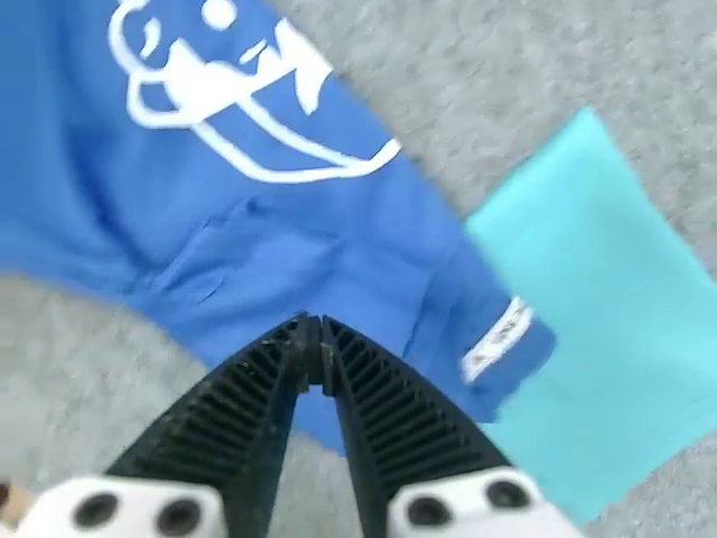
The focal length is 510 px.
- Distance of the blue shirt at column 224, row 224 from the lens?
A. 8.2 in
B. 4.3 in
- A.
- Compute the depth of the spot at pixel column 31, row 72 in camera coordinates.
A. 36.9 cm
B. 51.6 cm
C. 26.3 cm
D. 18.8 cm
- D.
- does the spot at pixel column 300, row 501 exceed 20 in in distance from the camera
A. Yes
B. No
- B.
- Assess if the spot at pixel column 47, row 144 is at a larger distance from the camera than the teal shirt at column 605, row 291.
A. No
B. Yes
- A.
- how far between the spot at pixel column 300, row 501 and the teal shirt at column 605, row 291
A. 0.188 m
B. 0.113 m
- A.
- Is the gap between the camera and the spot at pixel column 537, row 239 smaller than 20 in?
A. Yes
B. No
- A.
